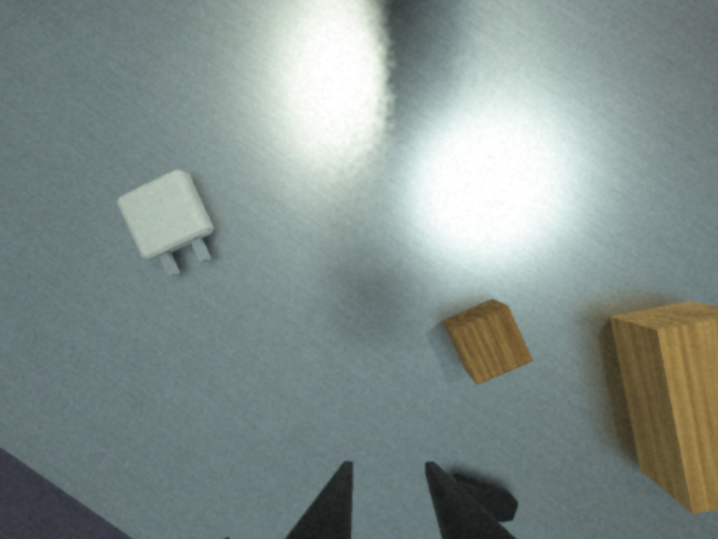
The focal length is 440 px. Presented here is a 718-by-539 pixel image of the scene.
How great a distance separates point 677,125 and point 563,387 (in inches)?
6.78

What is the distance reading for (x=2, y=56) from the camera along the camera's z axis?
0.898ft

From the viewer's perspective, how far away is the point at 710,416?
232 millimetres

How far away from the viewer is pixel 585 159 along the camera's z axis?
0.269 metres

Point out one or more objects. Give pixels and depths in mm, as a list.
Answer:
- plug (490, 498): 272 mm
- block (487, 340): 243 mm

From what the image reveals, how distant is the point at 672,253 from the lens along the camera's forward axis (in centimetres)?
27.1

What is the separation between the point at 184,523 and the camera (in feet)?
0.944

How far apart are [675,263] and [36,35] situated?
16.77 inches

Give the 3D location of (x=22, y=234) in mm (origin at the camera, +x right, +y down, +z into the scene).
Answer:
(-222, -23, 280)

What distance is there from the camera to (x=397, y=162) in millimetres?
272

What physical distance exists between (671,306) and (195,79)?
32.4cm

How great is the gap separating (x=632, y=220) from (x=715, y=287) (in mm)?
64

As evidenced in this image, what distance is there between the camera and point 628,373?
26.7 centimetres

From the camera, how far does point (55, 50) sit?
27.3cm

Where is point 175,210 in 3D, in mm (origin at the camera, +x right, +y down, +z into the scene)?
(-111, -36, 259)
